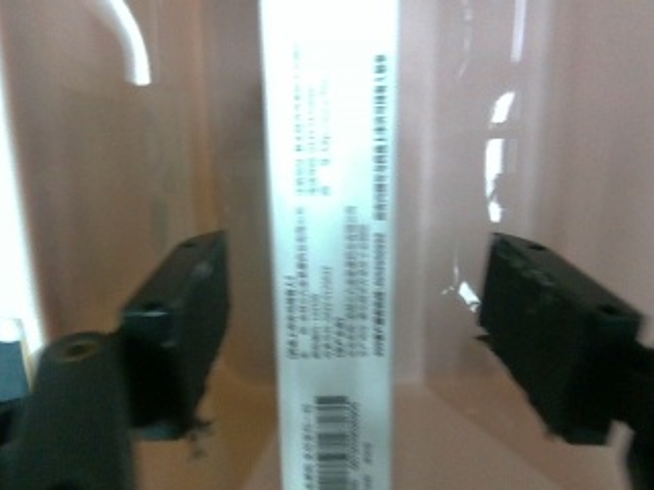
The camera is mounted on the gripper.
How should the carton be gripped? Gently, by its two long sides.
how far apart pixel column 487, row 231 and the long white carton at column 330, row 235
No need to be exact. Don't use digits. Twelve centimetres.
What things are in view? A long white printed carton, a pinkish bin around it, and two black gripper fingers are in view.
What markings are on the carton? It has blocks of small dark printed text and a barcode.
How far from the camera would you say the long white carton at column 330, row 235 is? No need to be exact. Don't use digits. Ten centimetres.
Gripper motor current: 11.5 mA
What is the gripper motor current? The gripper motor current is 11.5 mA.
